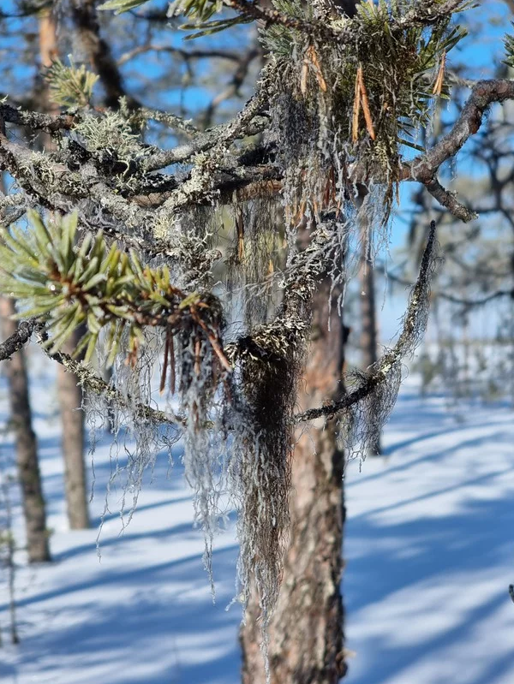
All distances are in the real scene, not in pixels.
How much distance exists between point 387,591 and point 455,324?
2440 millimetres

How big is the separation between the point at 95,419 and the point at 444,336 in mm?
21975

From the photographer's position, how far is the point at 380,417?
5.24ft

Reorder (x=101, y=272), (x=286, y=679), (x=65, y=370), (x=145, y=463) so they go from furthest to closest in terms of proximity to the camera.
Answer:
(x=286, y=679)
(x=65, y=370)
(x=145, y=463)
(x=101, y=272)

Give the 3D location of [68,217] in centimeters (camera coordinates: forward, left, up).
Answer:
(88, 23, 15)

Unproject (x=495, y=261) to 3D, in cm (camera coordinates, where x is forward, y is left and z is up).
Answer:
(1611, -546, 184)

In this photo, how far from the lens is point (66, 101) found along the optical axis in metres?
2.28

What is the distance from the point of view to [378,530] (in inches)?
298

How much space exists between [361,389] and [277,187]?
50 centimetres

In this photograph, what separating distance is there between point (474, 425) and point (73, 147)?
11.7 m

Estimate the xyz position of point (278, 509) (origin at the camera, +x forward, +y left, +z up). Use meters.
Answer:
(1.37, -0.04, -0.33)

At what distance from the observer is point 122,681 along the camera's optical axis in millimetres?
4986

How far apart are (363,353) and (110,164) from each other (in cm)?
935

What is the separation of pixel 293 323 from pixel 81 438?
678cm

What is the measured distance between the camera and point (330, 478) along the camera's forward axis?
2.93 meters

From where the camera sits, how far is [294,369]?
134cm

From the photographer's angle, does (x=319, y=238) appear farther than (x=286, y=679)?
No

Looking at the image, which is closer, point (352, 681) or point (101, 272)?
point (101, 272)

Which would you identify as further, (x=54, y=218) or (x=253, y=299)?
(x=253, y=299)

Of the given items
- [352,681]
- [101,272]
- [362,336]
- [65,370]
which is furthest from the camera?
[362,336]

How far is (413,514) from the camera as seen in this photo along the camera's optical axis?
795cm

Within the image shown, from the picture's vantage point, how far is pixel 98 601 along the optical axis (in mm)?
6322

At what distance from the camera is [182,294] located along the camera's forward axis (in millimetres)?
1042
